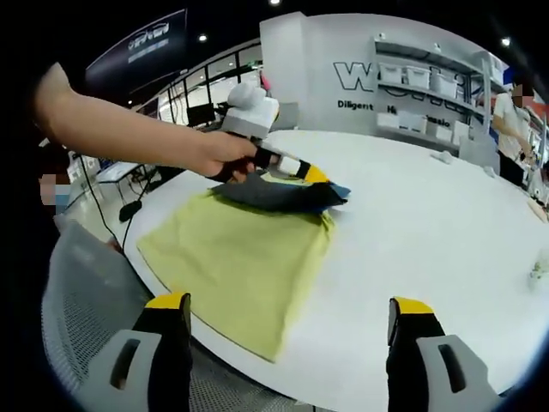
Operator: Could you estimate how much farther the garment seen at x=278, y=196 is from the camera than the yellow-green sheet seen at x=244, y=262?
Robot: 13.5 centimetres
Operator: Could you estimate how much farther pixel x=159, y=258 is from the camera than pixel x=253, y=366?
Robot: 13.4 centimetres
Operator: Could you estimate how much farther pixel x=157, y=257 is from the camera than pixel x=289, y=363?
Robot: 13.5 centimetres
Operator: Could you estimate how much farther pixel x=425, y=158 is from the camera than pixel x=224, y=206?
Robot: 22.9 centimetres
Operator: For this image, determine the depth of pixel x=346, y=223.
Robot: 31.6 centimetres
